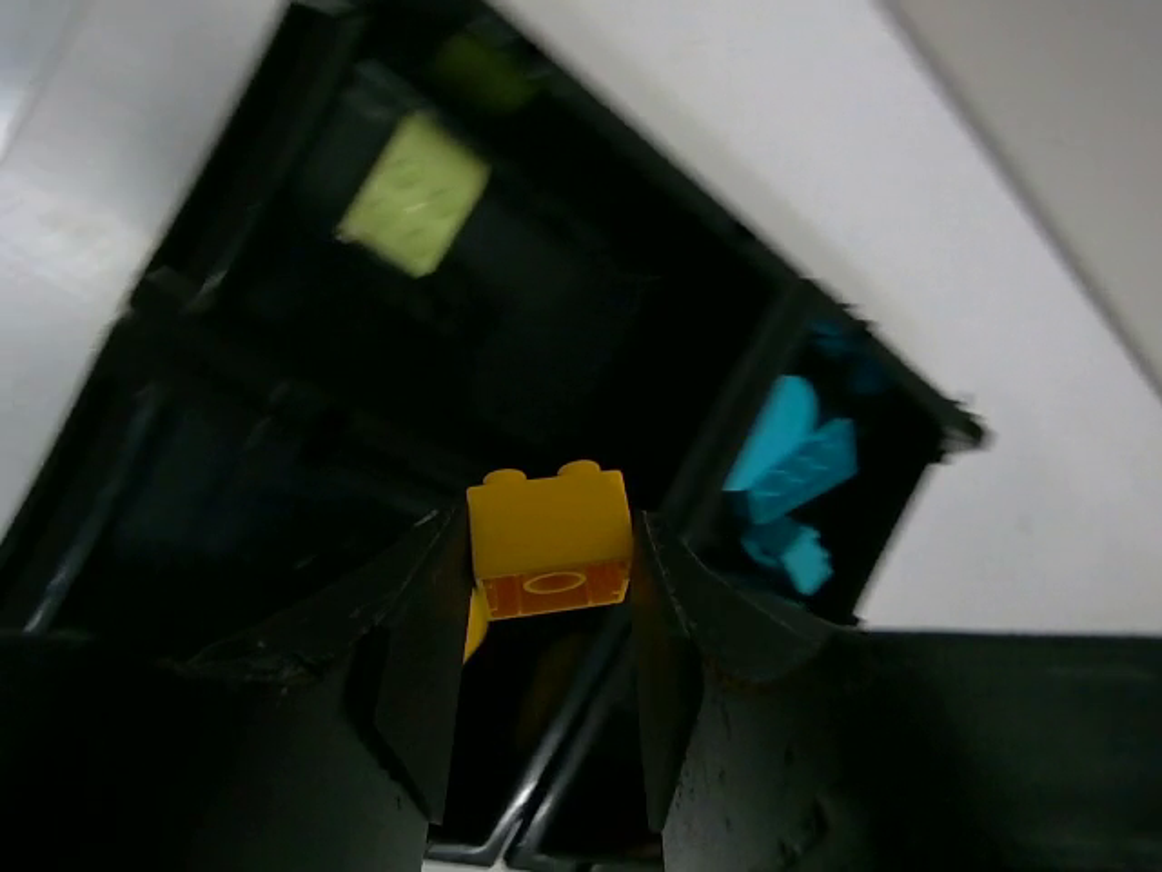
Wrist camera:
### Is the sign of range_to(the yellow brick at (549, 542)) minus range_to(the lime brick at (414, 168)) positive or negative?
A. negative
B. positive
A. negative

### Suppose a laser rangefinder on the camera measures both. Which reflection returns later, the yellow brick at (549, 542) or the lime brick at (414, 168)?
A. the lime brick
B. the yellow brick
A. the lime brick

